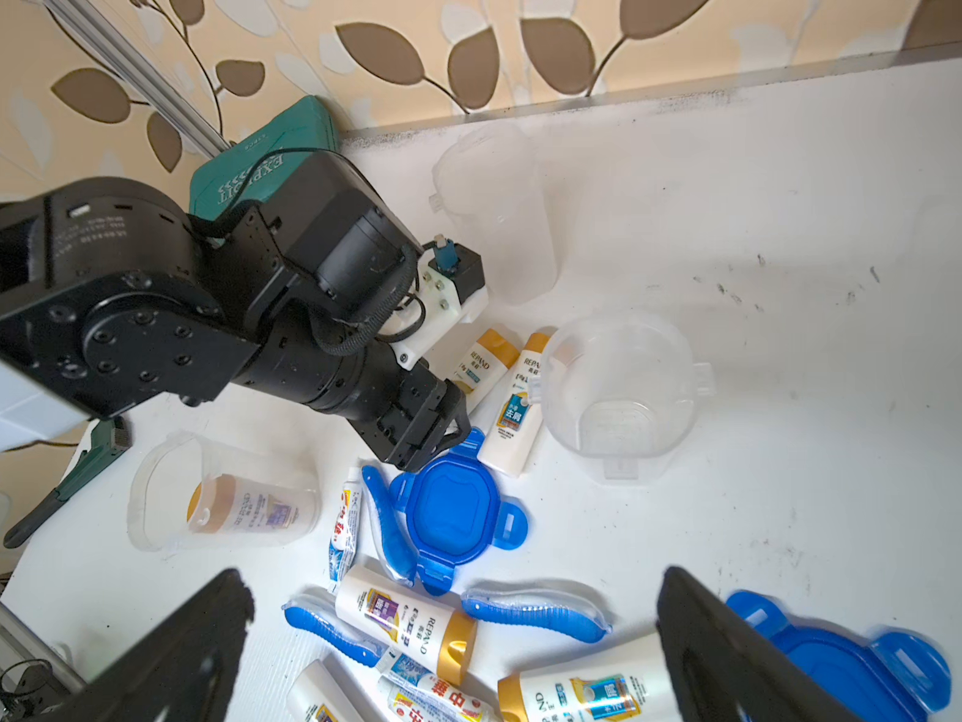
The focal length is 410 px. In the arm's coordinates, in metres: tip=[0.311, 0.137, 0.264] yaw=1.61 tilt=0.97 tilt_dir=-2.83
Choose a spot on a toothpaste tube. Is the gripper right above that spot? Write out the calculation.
Toothpaste tube: pixel (344, 541)
Spot straight below the gripper: (572, 580)
Offset right in the picture ≈ -0.204 m
Offset up in the picture ≈ 0.028 m
Picture right, in the arm's axes = (cos(yaw), sin(yaw)) = (cos(1.61), sin(1.61)) = (-0.039, 0.999)
Picture up, in the arm's axes = (-sin(yaw), cos(yaw)) = (-0.999, -0.039)
Move = offset right × picture right + offset up × picture up = -0.204 × (-0.039, 0.999) + 0.028 × (-0.999, -0.039) = (-0.020, -0.205) m
New position = tip + move = (0.311, 0.137) + (-0.020, -0.205) = (0.291, -0.068) m
Distance to move = √((-0.020)² + (-0.205)²) = 0.206 m
Lined up (within 0.02 m)? 0.206 ≥ 0.02, so no
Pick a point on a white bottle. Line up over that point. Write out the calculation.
White bottle: pixel (323, 712)
Spot straight below the gripper: (572, 580)
Offset right in the picture ≈ -0.200 m
Offset up in the picture ≈ -0.089 m
Picture right, in the arm's axes = (cos(yaw), sin(yaw)) = (cos(1.61), sin(1.61)) = (-0.039, 0.999)
Picture up, in the arm's axes = (-sin(yaw), cos(yaw)) = (-0.999, -0.039)
Move = offset right × picture right + offset up × picture up = -0.200 × (-0.039, 0.999) + (-0.089) × (-0.999, -0.039) = (0.097, -0.196) m
New position = tip + move = (0.311, 0.137) + (0.097, -0.196) = (0.408, -0.059) m
Distance to move = √(0.097² + (-0.196)²) = 0.219 m
Lined up before the move (within 0.02 m)? 0.219 ≥ 0.02, so no
